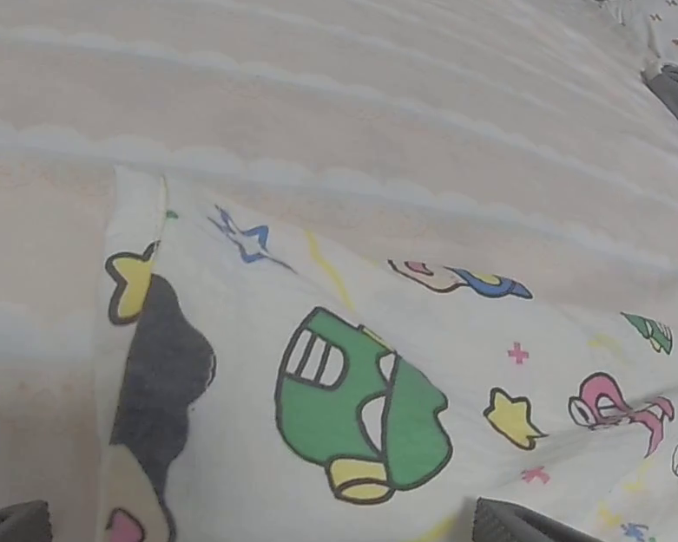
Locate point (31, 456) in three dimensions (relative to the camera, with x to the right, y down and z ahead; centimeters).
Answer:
(-7.0, 4.4, 8.4)

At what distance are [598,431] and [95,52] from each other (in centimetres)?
25.4

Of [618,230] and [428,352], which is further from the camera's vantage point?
[618,230]

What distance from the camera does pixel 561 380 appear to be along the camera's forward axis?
0.498 feet

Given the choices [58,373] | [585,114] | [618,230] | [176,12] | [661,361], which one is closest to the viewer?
[58,373]

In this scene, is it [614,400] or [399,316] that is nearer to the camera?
[399,316]

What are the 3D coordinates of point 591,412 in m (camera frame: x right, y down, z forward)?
(0.091, 0.049, 0.148)

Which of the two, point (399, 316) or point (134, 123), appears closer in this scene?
point (399, 316)

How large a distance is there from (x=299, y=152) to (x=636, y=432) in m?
0.17

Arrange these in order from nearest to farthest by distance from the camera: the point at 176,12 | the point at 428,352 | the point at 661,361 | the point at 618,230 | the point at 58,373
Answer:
the point at 58,373 → the point at 428,352 → the point at 661,361 → the point at 176,12 → the point at 618,230

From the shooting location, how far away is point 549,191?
26.4 cm

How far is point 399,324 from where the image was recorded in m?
0.13

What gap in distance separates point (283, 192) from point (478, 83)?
0.741 feet

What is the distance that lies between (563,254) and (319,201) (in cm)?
13.8

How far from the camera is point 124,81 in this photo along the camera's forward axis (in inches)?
6.80

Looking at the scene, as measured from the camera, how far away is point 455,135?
253mm

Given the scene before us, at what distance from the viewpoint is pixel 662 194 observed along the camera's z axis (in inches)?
14.65

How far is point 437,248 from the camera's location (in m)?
0.18

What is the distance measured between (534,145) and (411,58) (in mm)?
102

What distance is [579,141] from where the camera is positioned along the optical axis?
344mm

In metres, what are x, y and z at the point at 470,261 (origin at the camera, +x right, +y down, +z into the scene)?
(0.055, -0.004, 0.190)

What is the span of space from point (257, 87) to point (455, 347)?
0.492ft

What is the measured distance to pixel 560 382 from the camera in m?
0.15
